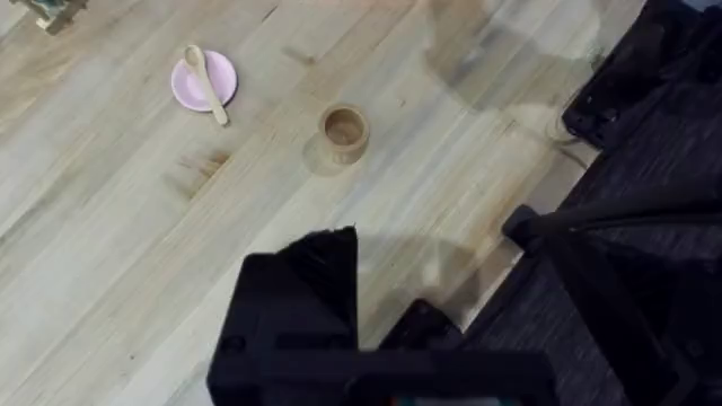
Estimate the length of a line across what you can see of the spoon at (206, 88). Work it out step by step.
Actual size ≈ 10.7 cm
Opposite edges: (190, 45), (219, 123)
Size in the image = √((219 − 190)² + (123 − 45)²) = 83 px
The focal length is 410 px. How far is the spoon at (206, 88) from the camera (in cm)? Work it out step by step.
Depth = focal length × actual size ÷ size in the image = 410 × 10.7 ÷ 83 = 52.9 cm
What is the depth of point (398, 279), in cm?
49.8
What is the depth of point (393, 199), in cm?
51.1
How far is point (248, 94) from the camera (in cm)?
52.0
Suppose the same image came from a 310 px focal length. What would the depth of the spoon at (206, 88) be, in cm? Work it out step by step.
Depth = focal length × actual size ÷ size in the image = 310 × 10.7 ÷ 83 = 40.0 cm
